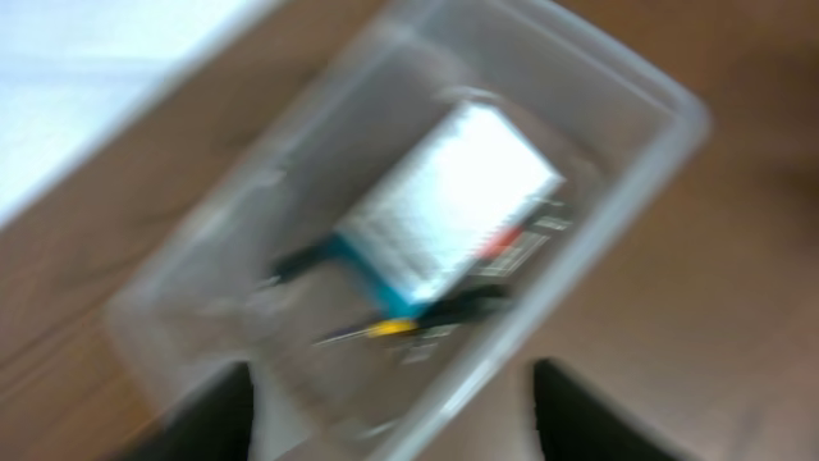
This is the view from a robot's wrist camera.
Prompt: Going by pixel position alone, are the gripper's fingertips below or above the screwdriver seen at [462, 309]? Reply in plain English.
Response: In the image, the gripper's fingertips are below the screwdriver seen at [462, 309].

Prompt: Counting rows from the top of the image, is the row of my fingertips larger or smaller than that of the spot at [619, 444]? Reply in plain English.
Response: The row number is smaller for the fingertips.

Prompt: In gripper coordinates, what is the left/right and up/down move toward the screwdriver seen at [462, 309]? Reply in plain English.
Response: Shift 3.9 centimetres right and 12.2 centimetres down.

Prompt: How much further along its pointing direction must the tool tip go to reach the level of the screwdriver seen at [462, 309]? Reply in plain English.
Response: It's 19.0 centimetres.

